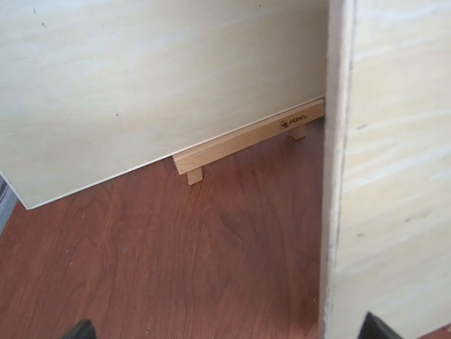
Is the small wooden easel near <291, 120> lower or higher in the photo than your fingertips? higher
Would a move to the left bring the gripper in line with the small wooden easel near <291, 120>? no
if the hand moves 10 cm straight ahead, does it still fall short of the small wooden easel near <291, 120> yes
